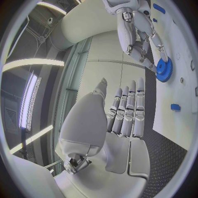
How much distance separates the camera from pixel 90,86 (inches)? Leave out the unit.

40.7

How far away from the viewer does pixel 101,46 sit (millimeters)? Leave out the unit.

1005

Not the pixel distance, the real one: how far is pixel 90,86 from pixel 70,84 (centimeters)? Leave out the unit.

112.2

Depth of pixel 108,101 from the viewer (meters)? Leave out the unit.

0.901

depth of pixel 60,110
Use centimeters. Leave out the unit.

154.8

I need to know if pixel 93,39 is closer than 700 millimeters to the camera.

No.

